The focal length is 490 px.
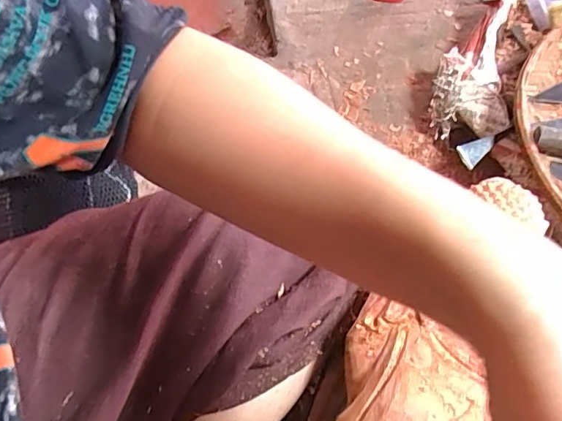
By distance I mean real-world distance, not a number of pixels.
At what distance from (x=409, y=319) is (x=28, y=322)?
23.7 cm

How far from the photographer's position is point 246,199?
192 mm

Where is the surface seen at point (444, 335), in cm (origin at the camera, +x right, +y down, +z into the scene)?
(9.1, 7.0, 27.6)

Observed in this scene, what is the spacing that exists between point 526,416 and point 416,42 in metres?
0.601

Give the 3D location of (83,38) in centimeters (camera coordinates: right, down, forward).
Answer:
(-7.9, -6.9, 19.6)

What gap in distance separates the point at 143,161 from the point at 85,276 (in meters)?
0.130

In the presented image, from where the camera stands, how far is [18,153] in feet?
0.701

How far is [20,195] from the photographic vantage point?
0.439 m

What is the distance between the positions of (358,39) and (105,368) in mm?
515

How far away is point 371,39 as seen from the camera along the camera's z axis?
64.6cm

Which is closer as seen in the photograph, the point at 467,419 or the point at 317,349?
the point at 467,419

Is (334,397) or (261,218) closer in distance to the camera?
(261,218)

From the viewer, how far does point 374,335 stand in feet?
0.977

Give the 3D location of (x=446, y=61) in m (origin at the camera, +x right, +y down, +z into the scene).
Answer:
(0.182, -0.164, 0.530)

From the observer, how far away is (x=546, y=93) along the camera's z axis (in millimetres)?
451

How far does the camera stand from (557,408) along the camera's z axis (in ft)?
0.356

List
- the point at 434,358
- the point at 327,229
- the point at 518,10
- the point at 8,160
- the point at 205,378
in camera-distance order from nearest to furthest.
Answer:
the point at 327,229, the point at 8,160, the point at 434,358, the point at 205,378, the point at 518,10

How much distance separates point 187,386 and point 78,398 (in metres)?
0.066

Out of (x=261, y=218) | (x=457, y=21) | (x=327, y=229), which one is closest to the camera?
(x=327, y=229)

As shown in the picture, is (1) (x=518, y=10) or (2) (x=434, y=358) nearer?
(2) (x=434, y=358)

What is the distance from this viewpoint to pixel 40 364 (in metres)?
0.314

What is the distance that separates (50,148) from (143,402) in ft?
0.569

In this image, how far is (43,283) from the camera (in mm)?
330
